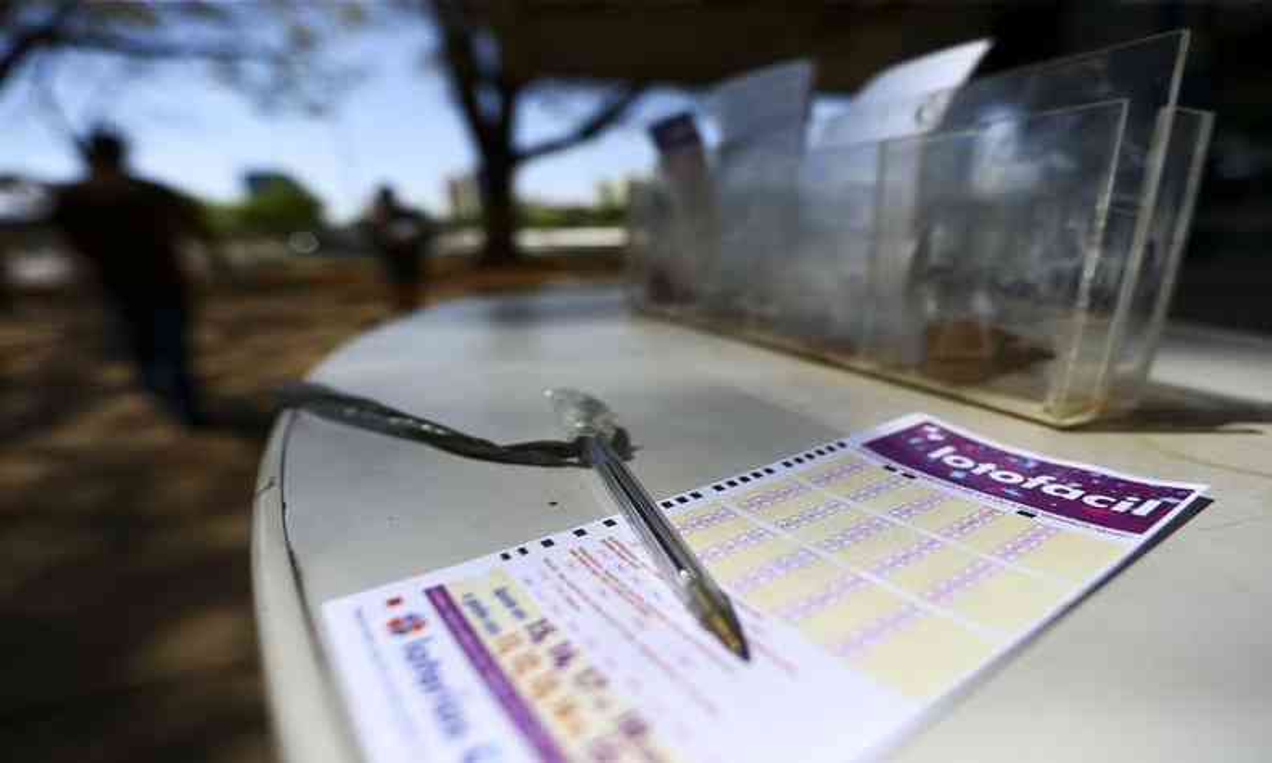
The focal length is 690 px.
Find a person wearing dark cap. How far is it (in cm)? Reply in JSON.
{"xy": [139, 264], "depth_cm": 382.3}
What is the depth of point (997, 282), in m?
1.830
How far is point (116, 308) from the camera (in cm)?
386.6
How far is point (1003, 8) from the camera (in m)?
3.418
